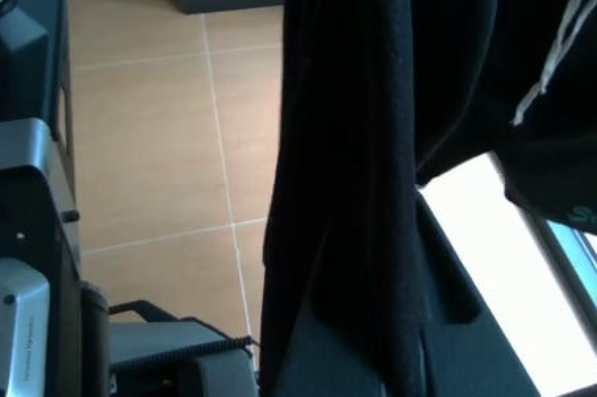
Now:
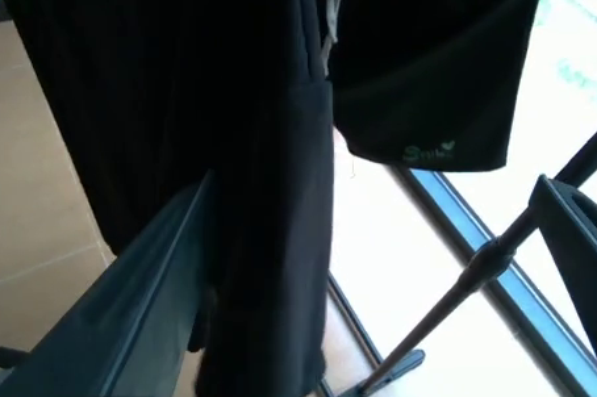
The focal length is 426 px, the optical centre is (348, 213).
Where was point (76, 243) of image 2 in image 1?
[214, 221]
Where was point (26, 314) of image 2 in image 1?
[164, 275]
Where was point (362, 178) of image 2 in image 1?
[488, 213]
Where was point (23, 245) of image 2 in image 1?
[171, 213]
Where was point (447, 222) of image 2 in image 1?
[574, 280]
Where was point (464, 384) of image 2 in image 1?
out of view
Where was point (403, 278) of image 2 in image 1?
[514, 326]
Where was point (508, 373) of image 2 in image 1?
out of view
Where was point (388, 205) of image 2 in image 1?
[511, 247]
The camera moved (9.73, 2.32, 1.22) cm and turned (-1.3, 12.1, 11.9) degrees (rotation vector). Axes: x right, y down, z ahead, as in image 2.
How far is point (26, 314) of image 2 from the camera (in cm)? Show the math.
Same point in image 1: (164, 275)
Lens distortion: too large to triangulate
Estimated depth ≈ 102.6 cm
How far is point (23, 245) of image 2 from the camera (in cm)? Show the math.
Same point in image 1: (171, 213)
Lens distortion: too large to triangulate
Estimated depth ≈ 110.3 cm
